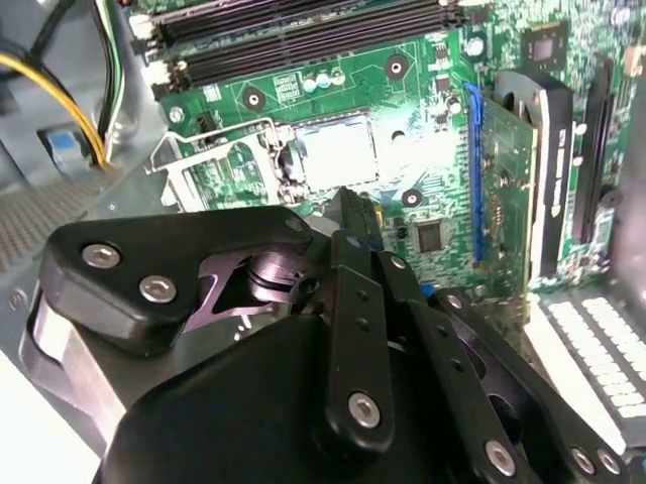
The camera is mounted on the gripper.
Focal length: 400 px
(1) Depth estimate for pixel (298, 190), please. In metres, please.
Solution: Looks like 0.236 m.
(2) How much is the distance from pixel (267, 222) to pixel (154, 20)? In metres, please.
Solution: Around 0.129 m, point to point.
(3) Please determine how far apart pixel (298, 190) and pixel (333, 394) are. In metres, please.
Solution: roughly 0.183 m
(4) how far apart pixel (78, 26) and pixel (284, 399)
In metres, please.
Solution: Best guess: 0.226 m.
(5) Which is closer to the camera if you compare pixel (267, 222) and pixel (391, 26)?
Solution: Pixel (267, 222) is nearer.
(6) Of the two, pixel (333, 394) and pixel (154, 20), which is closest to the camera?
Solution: It's pixel (333, 394).
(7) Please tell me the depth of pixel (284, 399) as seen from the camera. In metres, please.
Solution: I'd estimate 0.067 m.
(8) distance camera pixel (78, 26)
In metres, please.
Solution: Roughly 0.203 m from the viewpoint.
